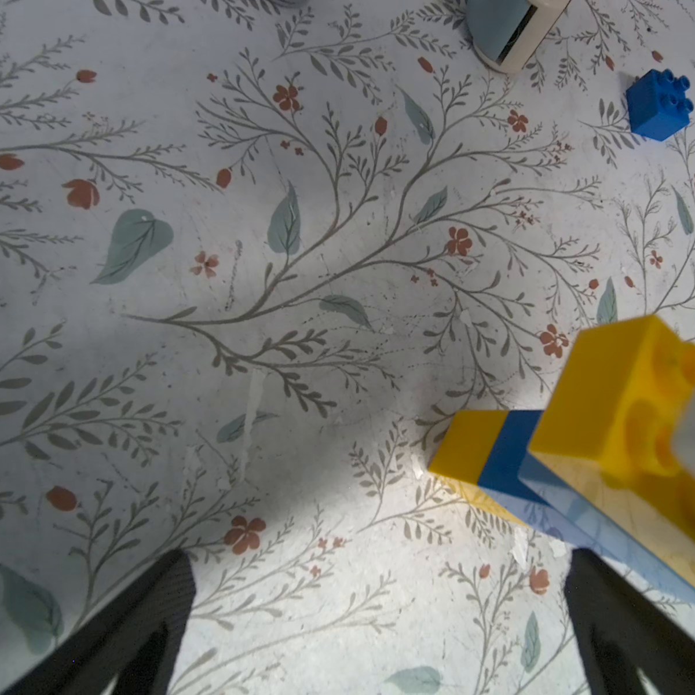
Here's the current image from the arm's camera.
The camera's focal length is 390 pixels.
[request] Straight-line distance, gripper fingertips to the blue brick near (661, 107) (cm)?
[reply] ~32.0 cm
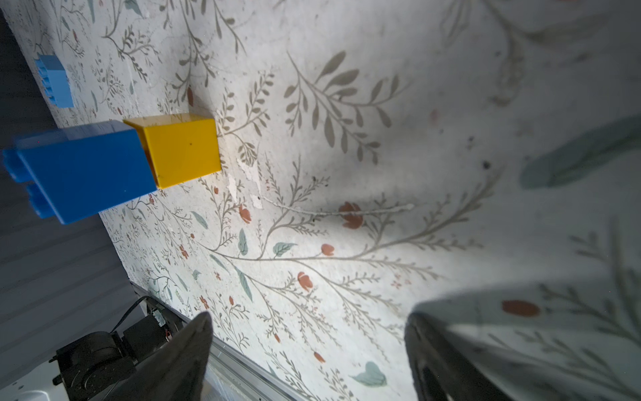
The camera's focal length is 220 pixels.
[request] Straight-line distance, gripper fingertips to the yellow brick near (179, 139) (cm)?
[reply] ~11.4 cm
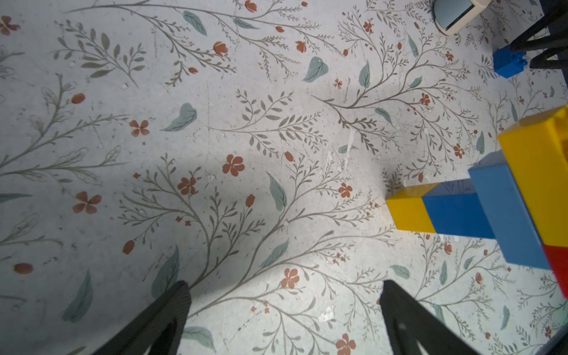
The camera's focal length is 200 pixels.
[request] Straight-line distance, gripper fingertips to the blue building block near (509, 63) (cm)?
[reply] ~43.9 cm
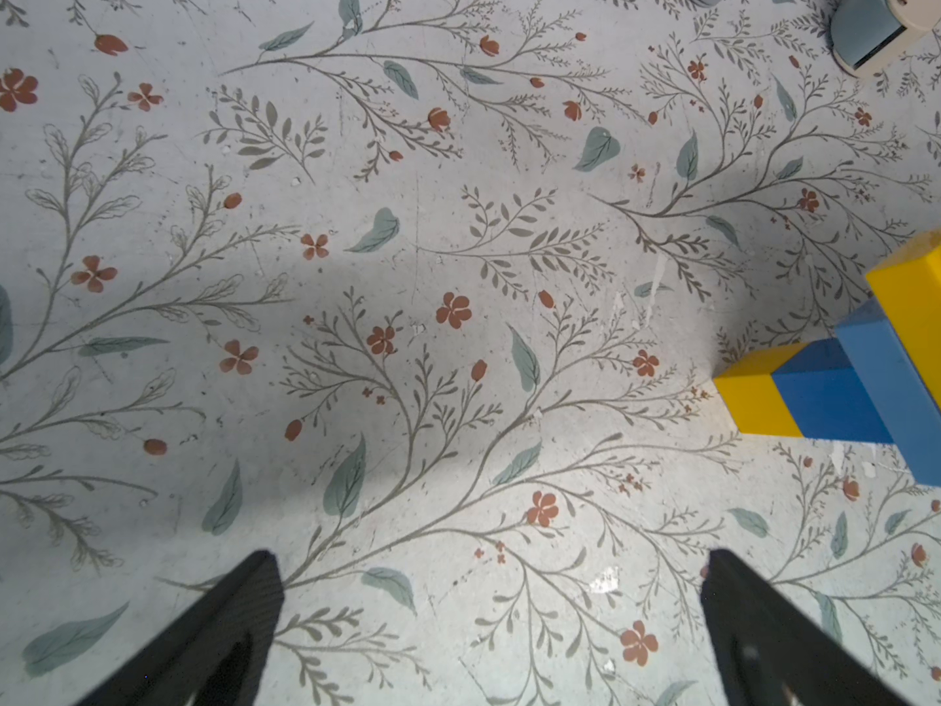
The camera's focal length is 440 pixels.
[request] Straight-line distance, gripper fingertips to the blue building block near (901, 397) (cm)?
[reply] ~16.0 cm
